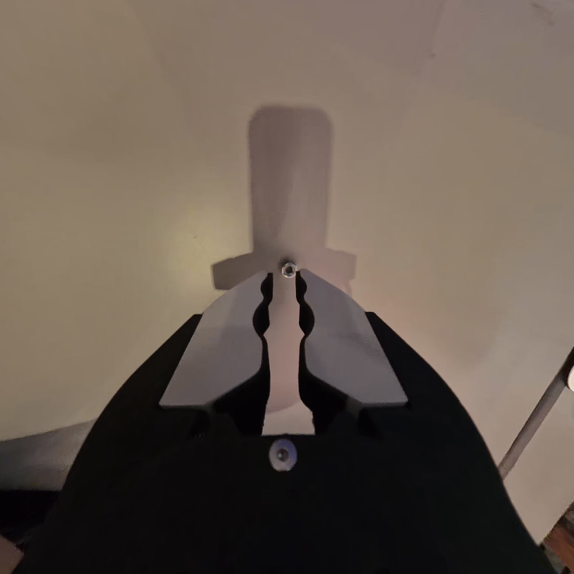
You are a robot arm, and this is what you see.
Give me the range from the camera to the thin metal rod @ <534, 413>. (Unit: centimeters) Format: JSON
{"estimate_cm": 25.9}
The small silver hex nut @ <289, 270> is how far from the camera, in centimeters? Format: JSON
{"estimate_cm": 16.4}
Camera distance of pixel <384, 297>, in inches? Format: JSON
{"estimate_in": 7.2}
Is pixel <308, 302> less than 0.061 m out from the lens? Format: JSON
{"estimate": false}
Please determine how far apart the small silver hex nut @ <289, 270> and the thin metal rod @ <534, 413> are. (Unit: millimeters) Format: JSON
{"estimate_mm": 318}
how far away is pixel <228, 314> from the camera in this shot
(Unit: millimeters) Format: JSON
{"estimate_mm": 96}
